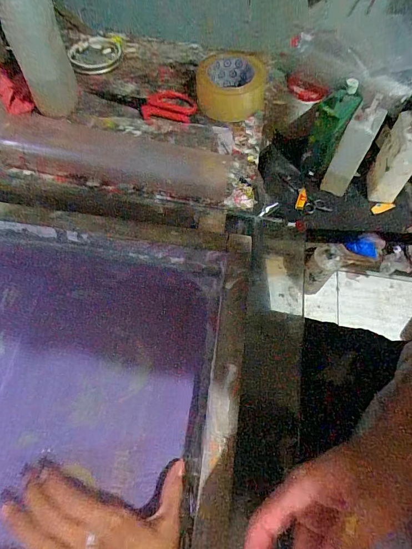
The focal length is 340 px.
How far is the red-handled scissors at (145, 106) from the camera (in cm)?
59.5
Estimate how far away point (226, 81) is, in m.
0.543
